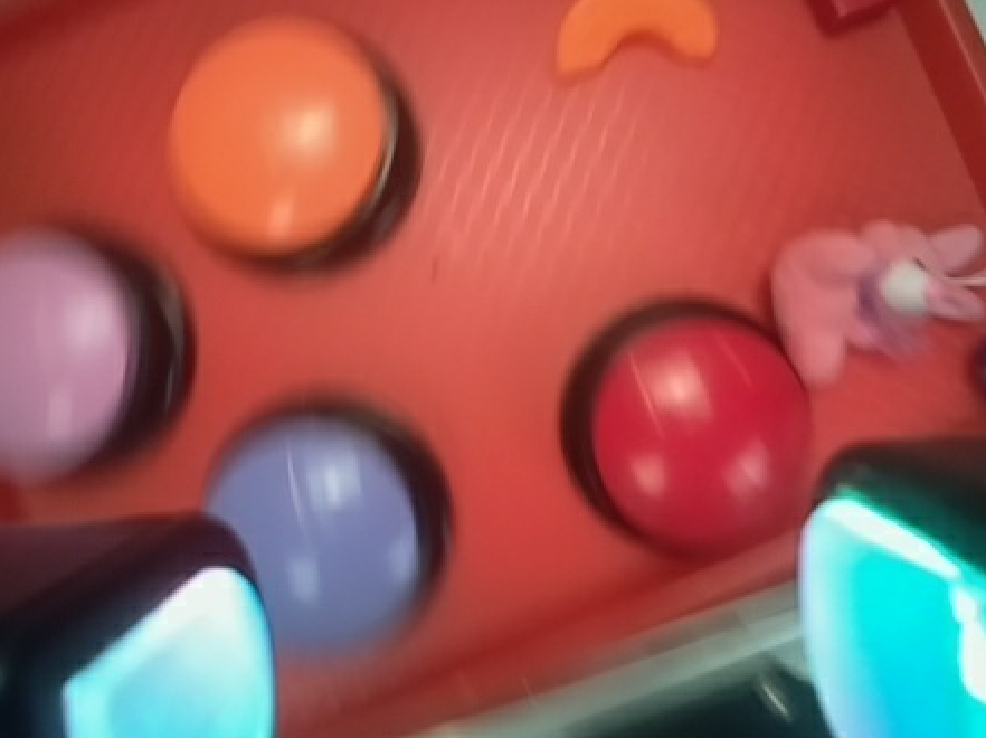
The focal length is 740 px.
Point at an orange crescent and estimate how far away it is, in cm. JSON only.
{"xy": [656, 5], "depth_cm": 27.3}
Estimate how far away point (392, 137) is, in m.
0.256
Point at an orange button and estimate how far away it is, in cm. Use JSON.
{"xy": [282, 121], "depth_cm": 24.5}
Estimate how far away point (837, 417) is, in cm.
27.1
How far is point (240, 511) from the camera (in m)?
0.238
